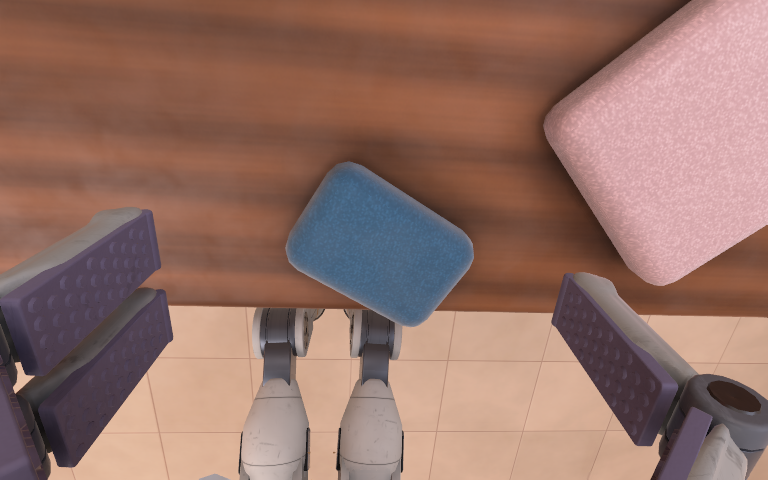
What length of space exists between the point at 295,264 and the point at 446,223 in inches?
4.47

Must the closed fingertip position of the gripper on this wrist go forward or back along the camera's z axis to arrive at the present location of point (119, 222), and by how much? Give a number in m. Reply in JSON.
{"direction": "back", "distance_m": 0.023}

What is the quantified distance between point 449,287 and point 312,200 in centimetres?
11.9

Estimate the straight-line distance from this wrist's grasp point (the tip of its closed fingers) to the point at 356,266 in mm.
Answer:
173

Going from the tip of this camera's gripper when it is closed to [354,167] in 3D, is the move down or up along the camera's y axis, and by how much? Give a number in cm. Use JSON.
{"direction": "up", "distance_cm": 6.4}

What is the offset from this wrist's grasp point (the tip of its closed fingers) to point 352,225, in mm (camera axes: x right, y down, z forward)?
(-15, -24, 160)

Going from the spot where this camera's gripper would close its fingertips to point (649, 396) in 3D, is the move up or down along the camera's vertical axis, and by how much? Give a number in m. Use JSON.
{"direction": "down", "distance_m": 0.019}

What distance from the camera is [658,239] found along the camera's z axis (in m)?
0.305

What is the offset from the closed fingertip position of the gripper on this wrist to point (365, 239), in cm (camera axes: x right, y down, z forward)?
(-0.7, -1.5, 16.4)

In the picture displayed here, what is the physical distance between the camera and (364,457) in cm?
65.5

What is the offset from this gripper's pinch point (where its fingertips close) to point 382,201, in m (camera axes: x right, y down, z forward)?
(0.005, -0.041, 0.157)

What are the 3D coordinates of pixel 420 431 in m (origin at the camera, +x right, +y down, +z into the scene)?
(0.123, 0.644, 1.438)

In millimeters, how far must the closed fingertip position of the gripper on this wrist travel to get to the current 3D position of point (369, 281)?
179

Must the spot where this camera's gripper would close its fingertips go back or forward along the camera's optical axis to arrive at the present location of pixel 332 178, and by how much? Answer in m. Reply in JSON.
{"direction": "forward", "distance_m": 0.155}

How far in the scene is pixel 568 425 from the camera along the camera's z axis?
147.1 cm

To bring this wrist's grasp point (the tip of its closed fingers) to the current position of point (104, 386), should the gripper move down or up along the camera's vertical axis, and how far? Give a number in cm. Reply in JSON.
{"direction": "down", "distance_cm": 2.1}

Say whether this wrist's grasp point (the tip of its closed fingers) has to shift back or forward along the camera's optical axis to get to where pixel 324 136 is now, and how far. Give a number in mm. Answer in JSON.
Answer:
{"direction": "forward", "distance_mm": 178}

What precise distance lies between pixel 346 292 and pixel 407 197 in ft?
0.272

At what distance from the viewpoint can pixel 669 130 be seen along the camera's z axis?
0.273 metres

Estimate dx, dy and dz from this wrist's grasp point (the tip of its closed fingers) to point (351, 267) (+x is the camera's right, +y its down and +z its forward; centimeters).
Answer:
(-1.7, 0.5, 17.3)
